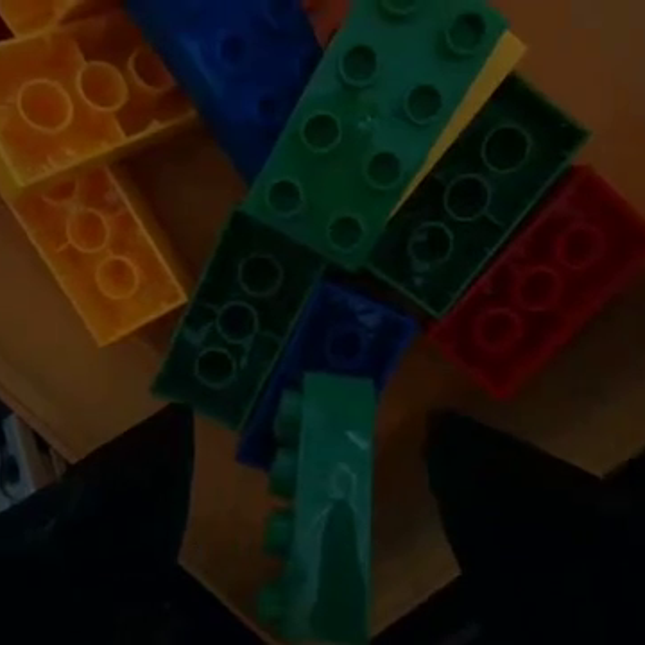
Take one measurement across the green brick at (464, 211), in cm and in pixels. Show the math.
Actual span ≈ 6.3 cm
Edges: (401, 289), (551, 104)
Apparent span = √((551 − 401)² + (289 − 104)²) = 238 px
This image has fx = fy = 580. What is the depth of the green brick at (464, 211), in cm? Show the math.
Depth = focal length × actual span ÷ apparent span = 580 × 6.3 ÷ 238 = 15.4 cm
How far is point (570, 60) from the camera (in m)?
0.17
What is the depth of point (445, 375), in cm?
19.7
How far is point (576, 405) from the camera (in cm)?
16.4
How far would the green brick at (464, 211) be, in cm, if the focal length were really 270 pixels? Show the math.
Depth = focal length × actual span ÷ apparent span = 270 × 6.3 ÷ 238 = 7.1 cm
